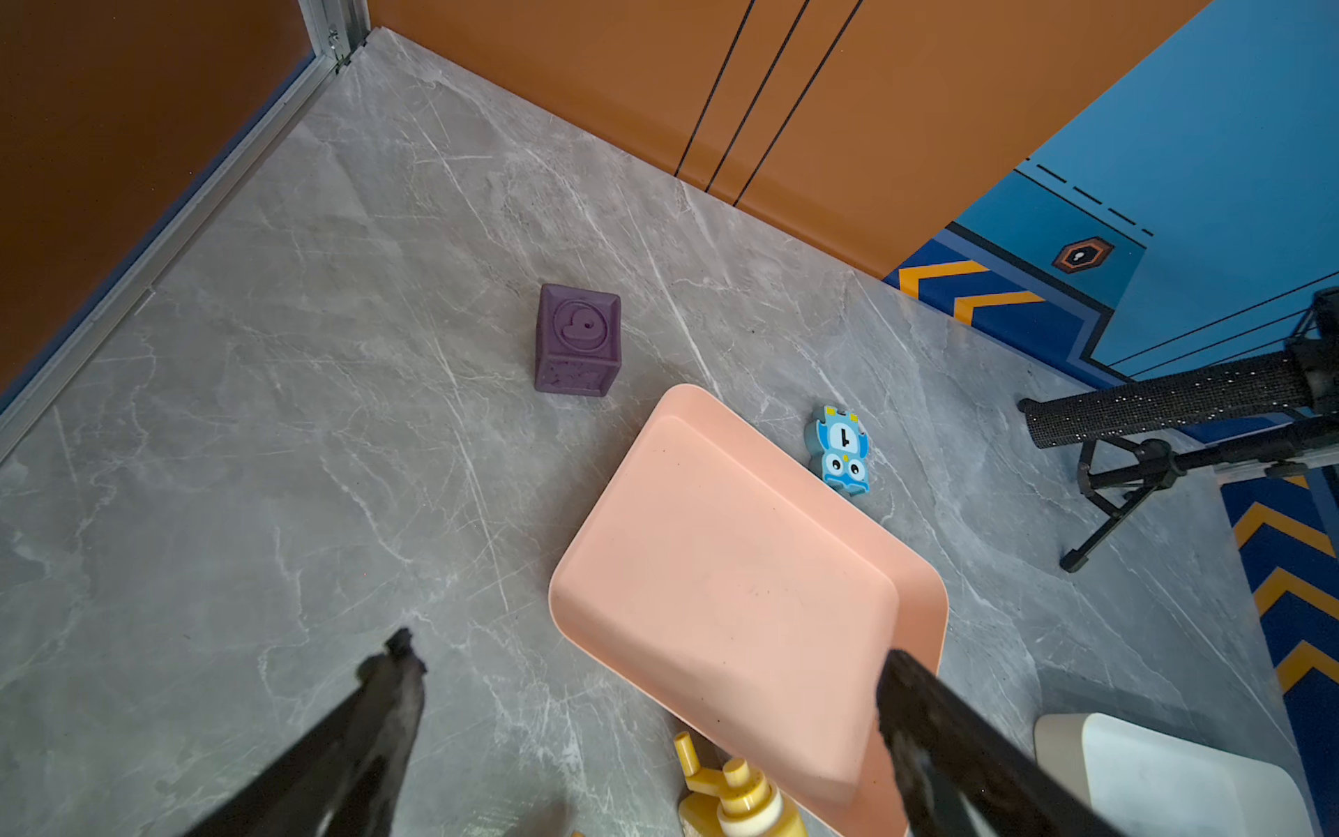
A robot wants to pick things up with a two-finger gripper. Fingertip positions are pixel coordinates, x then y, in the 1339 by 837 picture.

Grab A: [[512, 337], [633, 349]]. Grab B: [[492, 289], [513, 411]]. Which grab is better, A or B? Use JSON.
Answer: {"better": "A", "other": "misses"}

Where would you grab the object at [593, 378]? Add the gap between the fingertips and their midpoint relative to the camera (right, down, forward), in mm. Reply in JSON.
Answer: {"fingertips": [[523, 341], [624, 353]], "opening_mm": 75, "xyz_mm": [-59, -44, 346]}

